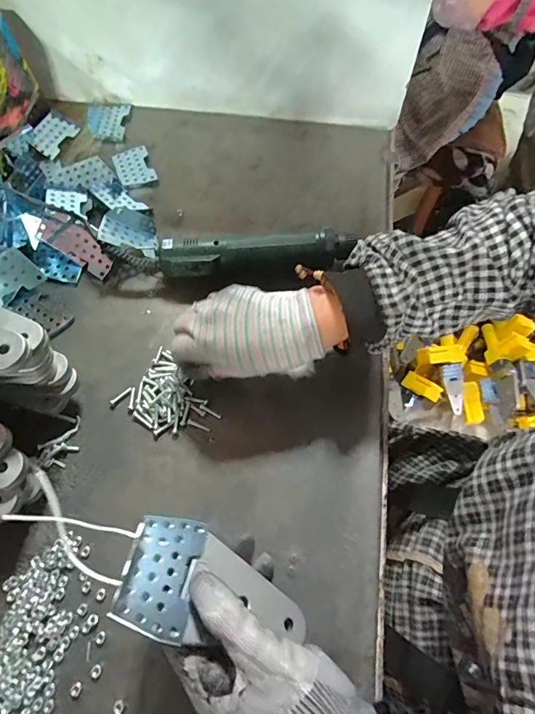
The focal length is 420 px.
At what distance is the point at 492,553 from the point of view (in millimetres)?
263

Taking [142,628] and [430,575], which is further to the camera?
[430,575]

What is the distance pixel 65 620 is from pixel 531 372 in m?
1.318

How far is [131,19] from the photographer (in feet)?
1.739

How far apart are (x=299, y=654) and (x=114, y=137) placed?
0.644 meters

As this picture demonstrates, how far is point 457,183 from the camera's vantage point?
1.201 m

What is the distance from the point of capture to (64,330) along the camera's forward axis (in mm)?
425

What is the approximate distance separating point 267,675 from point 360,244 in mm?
315

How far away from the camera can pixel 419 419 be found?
1.258m

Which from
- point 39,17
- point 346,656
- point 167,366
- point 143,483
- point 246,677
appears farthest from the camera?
point 39,17

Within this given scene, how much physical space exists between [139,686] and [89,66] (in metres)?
0.738

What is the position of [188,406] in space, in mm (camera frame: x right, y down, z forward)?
(-73, 46, 386)

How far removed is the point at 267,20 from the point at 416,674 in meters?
0.711

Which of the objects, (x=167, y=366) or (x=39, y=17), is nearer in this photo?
(x=167, y=366)

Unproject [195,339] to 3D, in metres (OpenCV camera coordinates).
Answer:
(-0.059, -0.014, 0.338)

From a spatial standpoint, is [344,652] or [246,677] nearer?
[246,677]

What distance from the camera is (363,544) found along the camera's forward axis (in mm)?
332

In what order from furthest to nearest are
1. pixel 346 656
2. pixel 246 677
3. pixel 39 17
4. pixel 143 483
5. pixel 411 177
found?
pixel 411 177, pixel 39 17, pixel 143 483, pixel 346 656, pixel 246 677

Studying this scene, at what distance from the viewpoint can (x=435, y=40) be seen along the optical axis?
1.019m

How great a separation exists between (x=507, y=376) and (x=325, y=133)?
3.097ft

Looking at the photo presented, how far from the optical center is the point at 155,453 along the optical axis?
369 mm

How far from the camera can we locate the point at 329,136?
59.6cm

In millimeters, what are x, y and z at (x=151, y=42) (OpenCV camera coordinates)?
(-155, -421, 556)
